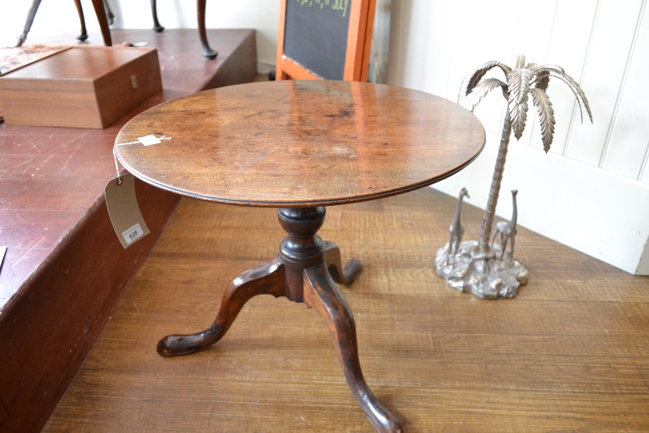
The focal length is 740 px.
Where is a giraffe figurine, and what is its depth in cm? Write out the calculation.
Position in the image: (456, 228)
Edges: (450, 263), (463, 187)
Apparent size = sqrt((463 - 450)^2 + (263 - 187)^2) = 77 px
True size: about 17.9 cm
Depth = focal length * true size / apparent size = 740 * 17.9 / 77 = 172.0 cm
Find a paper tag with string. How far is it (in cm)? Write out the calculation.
Position in the image: (124, 210)
Edges: (117, 176), (132, 244)
Apparent size = sqrt((132 - 117)^2 + (244 - 176)^2) = 70 px
True size: about 12.0 cm
Depth = focal length * true size / apparent size = 740 * 12.0 / 70 = 126.9 cm
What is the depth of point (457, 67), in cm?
199.2
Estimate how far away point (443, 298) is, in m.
1.705
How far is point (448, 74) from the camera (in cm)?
202.7
